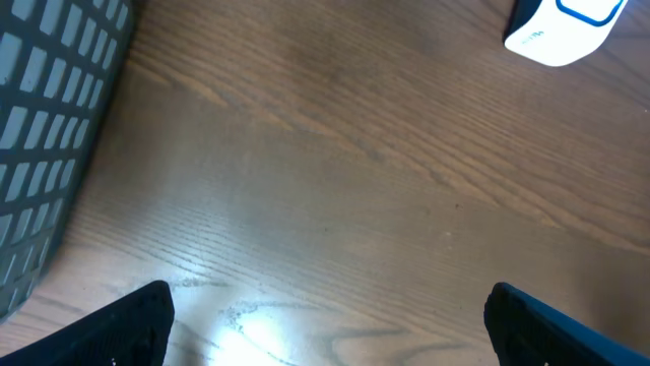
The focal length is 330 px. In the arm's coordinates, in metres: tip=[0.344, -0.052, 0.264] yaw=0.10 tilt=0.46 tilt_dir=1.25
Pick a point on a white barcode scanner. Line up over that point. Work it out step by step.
White barcode scanner: at (559, 29)
Going straight down, the gripper lands at: (276, 204)
Gap right in the picture ~ 0.299 m
Gap up in the picture ~ 0.191 m
Picture right, in the arm's axes = (cos(yaw), sin(yaw)) = (cos(0.10), sin(0.10)) = (0.995, 0.100)
Picture up, in the arm's axes = (-sin(yaw), cos(yaw)) = (-0.100, 0.995)
Move = gap right * picture right + gap up * picture up = 0.299 * (0.995, 0.100) + 0.191 * (-0.100, 0.995) = (0.278, 0.220) m
Goal = tip + move = (0.344, -0.052) + (0.278, 0.220) = (0.622, 0.168) m
Distance to move = sqrt(0.278**2 + 0.220**2) = 0.355 m
Already lined up (within 0.02 m)? 0.355 >= 0.02, so no
